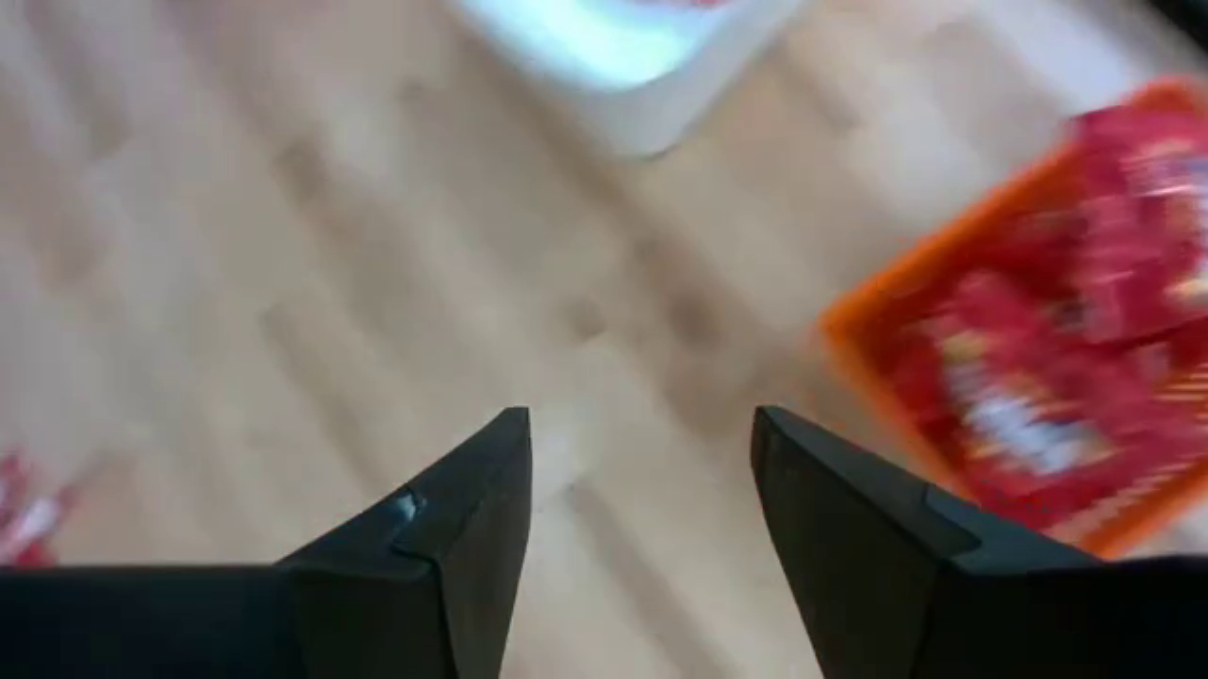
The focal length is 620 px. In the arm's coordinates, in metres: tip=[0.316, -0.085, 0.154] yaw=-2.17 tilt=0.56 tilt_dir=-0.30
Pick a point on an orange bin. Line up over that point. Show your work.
Orange bin: at (882, 336)
Where the gripper would land: (693, 443)
Gap right in the picture ≈ 0.067 m
Gap up in the picture ≈ 0.036 m
Picture right, in the arm's axes = (cos(yaw), sin(yaw)) = (cos(-2.17), sin(-2.17)) = (-0.564, -0.826)
Picture up, in the arm's axes = (-sin(yaw), cos(yaw)) = (0.826, -0.564)
Move = gap right · picture right + gap up · picture up = 0.067 · (-0.564, -0.826) + 0.036 · (0.826, -0.564) = (-0.008, -0.076) m
Goal = tip + move = (0.316, -0.085) + (-0.008, -0.076) = (0.308, -0.161) m
Distance to move = √((-0.008)² + (-0.076)²) = 0.076 m
Lined up before the move (within 0.02 m)? 0.076 ≥ 0.02, so no
